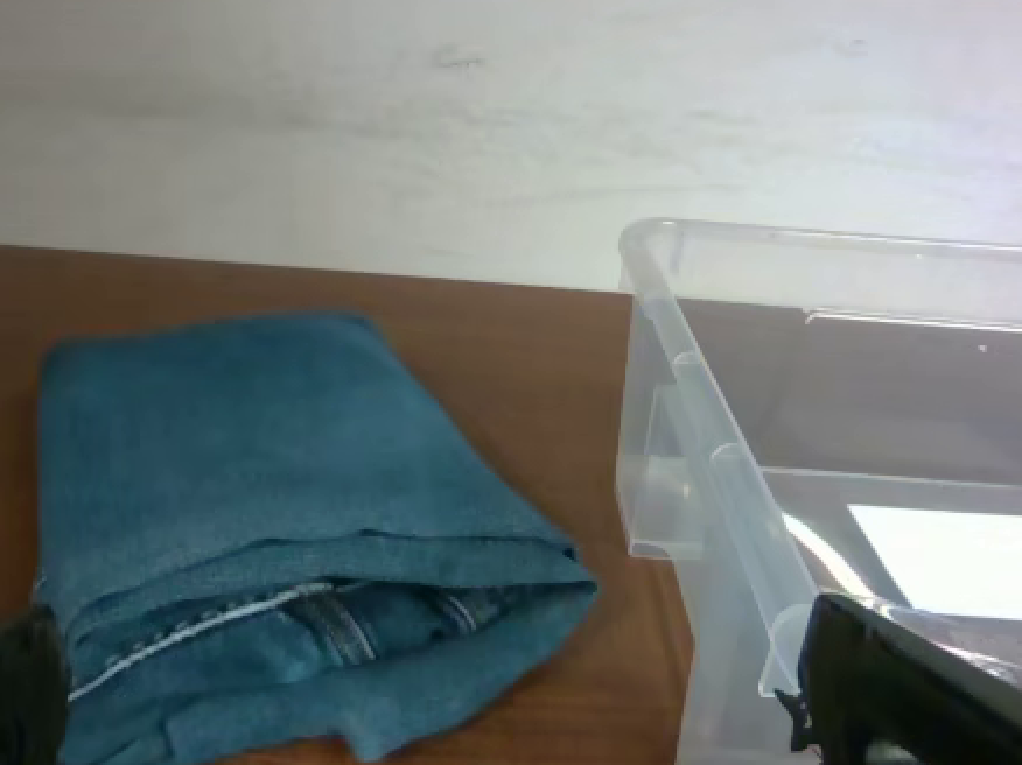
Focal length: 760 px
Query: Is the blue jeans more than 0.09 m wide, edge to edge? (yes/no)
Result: yes
